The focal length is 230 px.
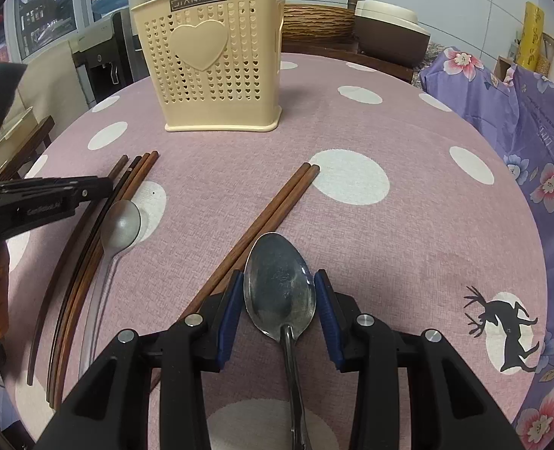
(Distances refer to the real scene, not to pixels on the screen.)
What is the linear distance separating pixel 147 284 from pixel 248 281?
6.8 cm

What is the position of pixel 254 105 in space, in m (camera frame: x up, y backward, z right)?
(0.115, -0.203, -0.022)

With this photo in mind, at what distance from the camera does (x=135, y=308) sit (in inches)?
4.63

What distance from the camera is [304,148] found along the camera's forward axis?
0.206 metres

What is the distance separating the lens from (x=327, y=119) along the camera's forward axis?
242 mm

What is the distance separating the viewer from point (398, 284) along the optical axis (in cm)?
12.7

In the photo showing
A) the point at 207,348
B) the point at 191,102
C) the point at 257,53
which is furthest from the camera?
the point at 191,102

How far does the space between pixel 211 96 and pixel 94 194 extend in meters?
0.143

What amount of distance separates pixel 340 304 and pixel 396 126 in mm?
247

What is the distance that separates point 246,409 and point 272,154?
19.1 cm

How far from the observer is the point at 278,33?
15.9 cm

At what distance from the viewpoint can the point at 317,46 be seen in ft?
1.787

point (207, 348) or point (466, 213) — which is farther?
point (466, 213)

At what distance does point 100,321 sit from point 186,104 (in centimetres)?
21.3

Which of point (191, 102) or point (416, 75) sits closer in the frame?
point (191, 102)

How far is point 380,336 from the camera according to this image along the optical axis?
6.8cm

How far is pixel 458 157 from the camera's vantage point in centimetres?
21.0

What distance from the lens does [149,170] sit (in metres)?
0.193

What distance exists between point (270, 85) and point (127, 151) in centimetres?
17.3

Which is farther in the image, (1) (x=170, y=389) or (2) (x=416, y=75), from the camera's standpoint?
(2) (x=416, y=75)

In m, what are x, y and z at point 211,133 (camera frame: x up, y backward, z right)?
(0.096, -0.226, -0.070)

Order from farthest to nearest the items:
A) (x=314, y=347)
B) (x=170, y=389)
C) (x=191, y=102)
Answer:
1. (x=191, y=102)
2. (x=314, y=347)
3. (x=170, y=389)

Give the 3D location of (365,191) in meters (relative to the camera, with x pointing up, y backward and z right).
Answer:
(0.026, -0.173, 0.070)
